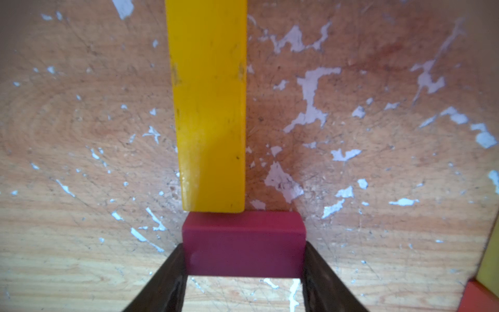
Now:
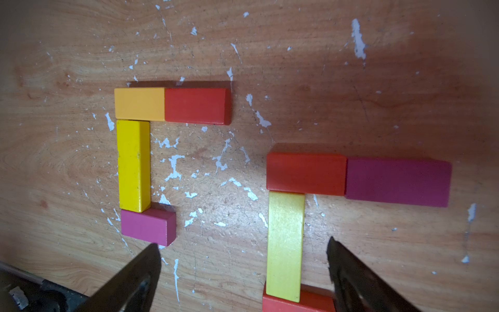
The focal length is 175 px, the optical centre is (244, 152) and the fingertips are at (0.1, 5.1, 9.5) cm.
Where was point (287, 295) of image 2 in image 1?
out of view
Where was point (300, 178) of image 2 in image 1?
out of view
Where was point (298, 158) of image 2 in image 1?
out of view
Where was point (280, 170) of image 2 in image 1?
out of view
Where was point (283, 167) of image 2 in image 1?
out of view
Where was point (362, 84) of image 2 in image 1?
out of view
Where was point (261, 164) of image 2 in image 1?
out of view
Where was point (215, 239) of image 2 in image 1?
[386, 229]
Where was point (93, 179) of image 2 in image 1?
[83, 152]
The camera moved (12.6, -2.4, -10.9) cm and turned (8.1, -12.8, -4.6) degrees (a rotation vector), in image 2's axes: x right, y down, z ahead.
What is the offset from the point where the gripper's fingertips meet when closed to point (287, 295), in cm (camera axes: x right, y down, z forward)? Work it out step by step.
Match in image 1: out of view, so can't triangulate
Depth: about 15.1 cm
Right of the camera: about 3.7 cm
Down from the camera: about 11.5 cm
From the fingertips = (right, down, depth) - fingertips = (3.7, 11.5, 15.1) - (0.1, 5.1, 9.5) = (3.6, 6.4, 5.6) cm
Would closing now pinch that exact spot? no
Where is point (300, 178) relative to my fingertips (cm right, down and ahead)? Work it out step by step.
Match in image 1: out of view, so can't triangulate
Depth: about 13.8 cm
Right of the camera: about 4.4 cm
Down from the camera: about 1.9 cm
From the fingertips = (right, down, depth) - fingertips = (4.4, 1.9, 13.8) - (0.1, 5.1, 9.5) = (4.3, -3.2, 4.3) cm
Would closing now pinch that exact spot? no
